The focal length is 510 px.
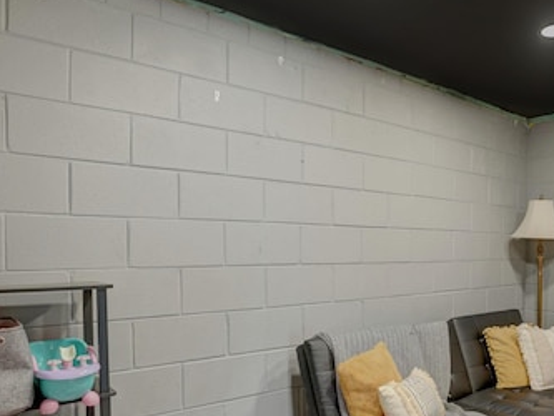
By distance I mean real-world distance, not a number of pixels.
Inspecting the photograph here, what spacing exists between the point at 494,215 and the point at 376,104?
4.77ft

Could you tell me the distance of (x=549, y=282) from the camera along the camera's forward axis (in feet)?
12.6

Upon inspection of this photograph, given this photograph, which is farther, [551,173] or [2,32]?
[551,173]

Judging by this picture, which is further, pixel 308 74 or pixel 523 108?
pixel 523 108

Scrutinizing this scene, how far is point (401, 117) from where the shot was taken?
325 cm

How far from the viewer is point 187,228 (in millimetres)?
2438

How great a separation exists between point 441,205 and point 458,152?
43 cm

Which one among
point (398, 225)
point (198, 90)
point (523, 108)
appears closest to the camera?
point (198, 90)

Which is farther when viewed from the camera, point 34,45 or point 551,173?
point 551,173

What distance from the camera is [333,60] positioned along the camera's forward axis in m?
2.96

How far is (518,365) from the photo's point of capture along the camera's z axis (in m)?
2.97

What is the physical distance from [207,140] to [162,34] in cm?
48

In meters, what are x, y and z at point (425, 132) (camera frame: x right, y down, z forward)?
(1.01, -0.51, 3.38)

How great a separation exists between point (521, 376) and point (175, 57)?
2.67 meters

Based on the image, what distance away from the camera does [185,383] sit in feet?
7.76

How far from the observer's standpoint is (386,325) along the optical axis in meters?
3.07

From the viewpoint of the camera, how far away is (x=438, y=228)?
11.2 feet

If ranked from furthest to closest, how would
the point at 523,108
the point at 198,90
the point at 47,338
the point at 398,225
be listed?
the point at 523,108 → the point at 398,225 → the point at 198,90 → the point at 47,338

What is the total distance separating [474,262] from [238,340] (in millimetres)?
2018

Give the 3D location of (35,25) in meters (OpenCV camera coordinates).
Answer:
(-0.88, -0.67, 2.20)

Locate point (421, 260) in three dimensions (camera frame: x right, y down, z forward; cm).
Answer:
(98, 35, 330)

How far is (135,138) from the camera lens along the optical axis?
7.70 ft

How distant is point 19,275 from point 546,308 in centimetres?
366
